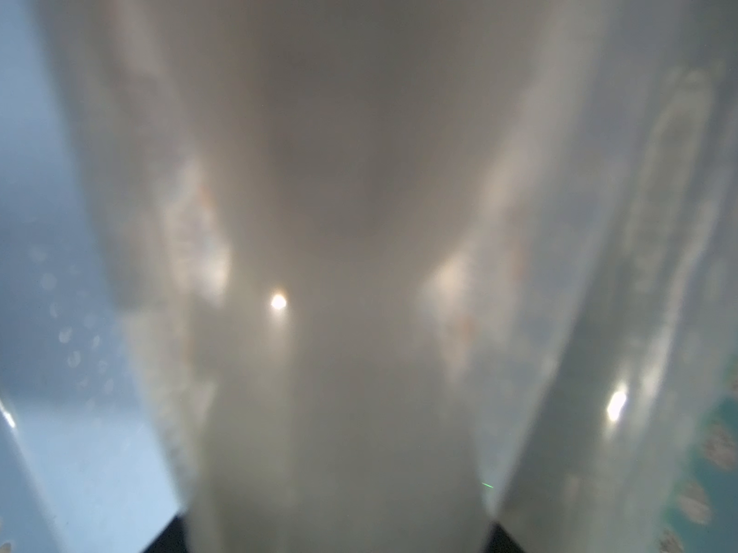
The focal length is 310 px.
So is pixel (52, 341) further from the camera than 20cm, would you say? (Y/N) N
Where along the depth axis is pixel (121, 490), counting from the camera? In cm, please. Just the number. 13.7
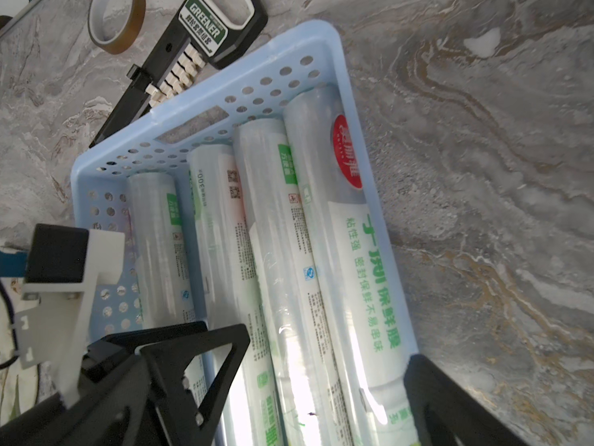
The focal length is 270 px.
So is pixel (463, 335) further from the camera than 40cm, would you say? (Y/N) N
Where along the depth axis is pixel (535, 332), counting from the camera? In cm, please. Just the number. 18.4
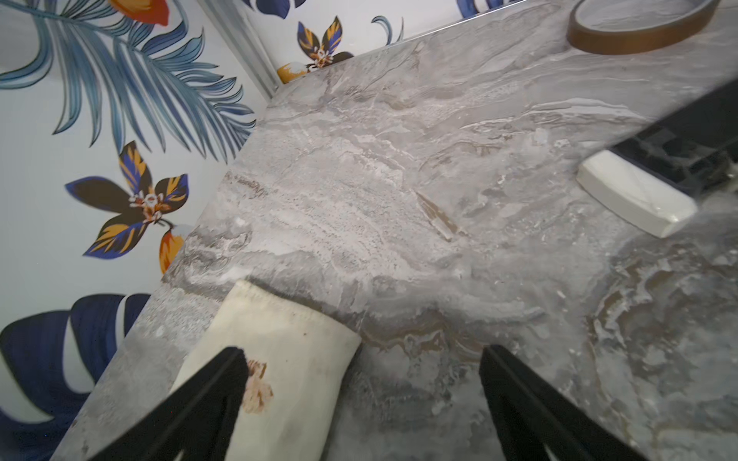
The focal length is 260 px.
So is pixel (65, 383) further from the camera than 40cm, would you say? (Y/N) N
Where along the depth axis is pixel (484, 19), counting from the camera? In cm, please. Just the number. 36.3
